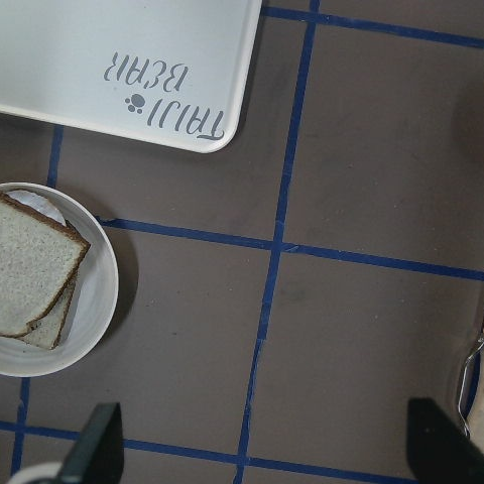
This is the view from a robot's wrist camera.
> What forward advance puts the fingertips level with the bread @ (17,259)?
Approx. 29.9 cm.
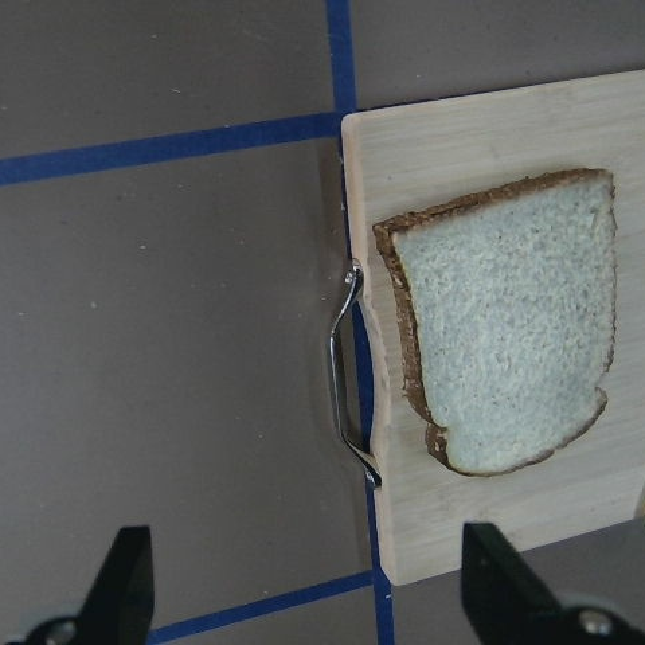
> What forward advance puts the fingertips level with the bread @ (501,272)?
Approx. 12.4 cm.
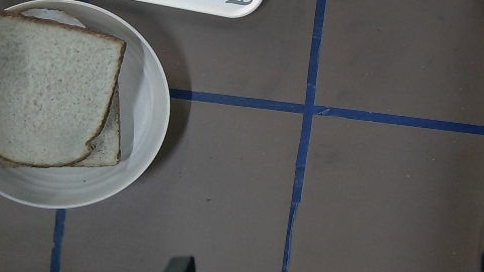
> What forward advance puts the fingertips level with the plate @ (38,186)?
Approx. 30.5 cm.
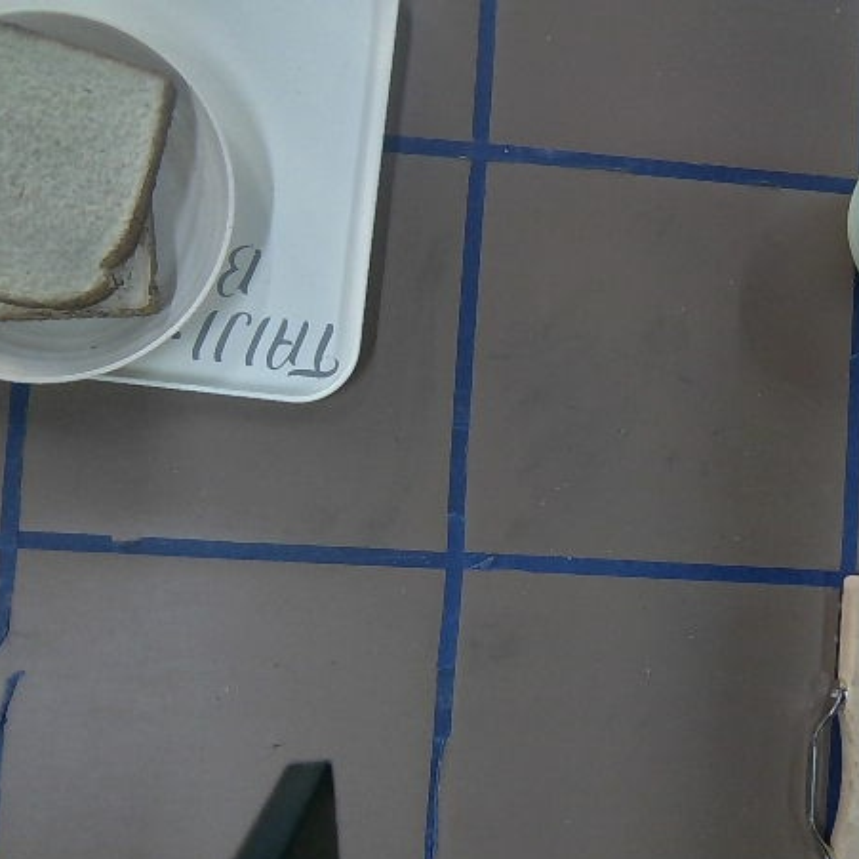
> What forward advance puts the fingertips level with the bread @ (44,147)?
Approx. 30.8 cm.
